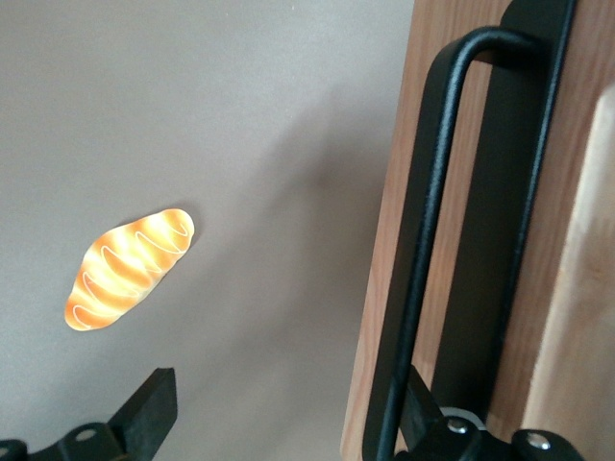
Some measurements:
Measure the straight-line distance from the handle near (423,241) to the orange striped bread roll near (130,268).
[A] 187 millimetres [B] 272 millimetres [C] 395 millimetres [D] 128 millimetres
=> B
Tell me the distance between the camera and the handle near (423,241).
[A] 444 millimetres [B] 225 millimetres [C] 114 millimetres
=> C
The orange striped bread roll near (130,268) — depth?
[A] 203 millimetres [B] 132 millimetres [C] 311 millimetres
=> C
Report the depth value at the spot at pixel (590,382).
[A] 64 millimetres [B] 39 millimetres [C] 105 millimetres
=> C
How far off is the spot at pixel (454,77) from whoever took this picture?
[A] 76 millimetres [B] 110 millimetres
=> B
I'd like to know how much farther the spot at pixel (484,279) is than the spot at pixel (561,363) from where the camera is.
[A] 37 millimetres [B] 65 millimetres [C] 21 millimetres
=> C
For the spot at pixel (405,66) and the spot at pixel (180,207), whose distance to the camera is larger?
[A] the spot at pixel (405,66) [B] the spot at pixel (180,207)
=> B
Can you tell how far the spot at pixel (280,58) is from the camera?
[A] 985 millimetres [B] 1662 millimetres [C] 584 millimetres [D] 346 millimetres
=> D
